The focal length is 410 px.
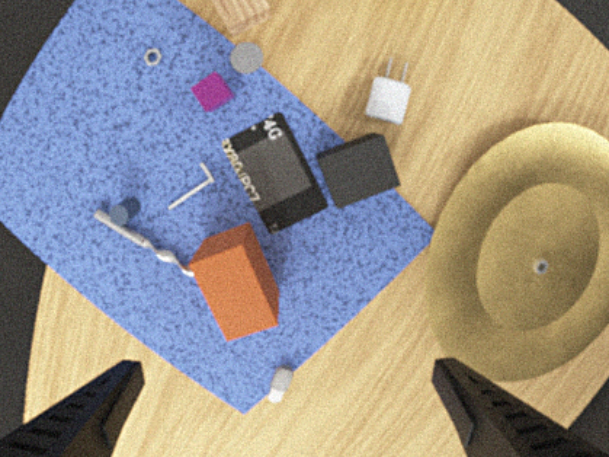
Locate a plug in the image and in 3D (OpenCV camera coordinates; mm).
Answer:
(388,98), at (63, -97, 288)

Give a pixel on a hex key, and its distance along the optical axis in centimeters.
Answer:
(196, 188), 31.6 centimeters

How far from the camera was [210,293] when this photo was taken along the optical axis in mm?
281

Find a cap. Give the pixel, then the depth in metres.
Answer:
[124, 211], 0.291 metres

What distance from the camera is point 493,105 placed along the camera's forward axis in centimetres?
31.2

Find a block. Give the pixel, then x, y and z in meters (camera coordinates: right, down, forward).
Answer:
(237,283), at (-0.047, 0.038, 0.280)

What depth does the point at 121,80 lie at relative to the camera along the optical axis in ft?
0.957

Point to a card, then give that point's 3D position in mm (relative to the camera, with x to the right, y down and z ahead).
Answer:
(275, 173), at (-23, -43, 319)

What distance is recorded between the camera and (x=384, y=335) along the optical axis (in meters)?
0.367

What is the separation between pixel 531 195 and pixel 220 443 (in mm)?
406

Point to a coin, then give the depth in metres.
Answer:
(246,57), 0.291 metres

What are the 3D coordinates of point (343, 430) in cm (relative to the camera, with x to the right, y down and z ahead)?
(4.4, 21.6, 40.0)

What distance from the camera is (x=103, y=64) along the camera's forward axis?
0.941 feet

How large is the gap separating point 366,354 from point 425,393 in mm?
88

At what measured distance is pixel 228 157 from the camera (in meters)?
0.313

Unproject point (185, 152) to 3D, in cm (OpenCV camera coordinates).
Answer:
(-9.4, -6.1, 31.1)

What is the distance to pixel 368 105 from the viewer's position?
0.298m

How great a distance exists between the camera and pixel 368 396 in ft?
1.272

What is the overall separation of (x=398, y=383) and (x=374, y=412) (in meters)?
0.044
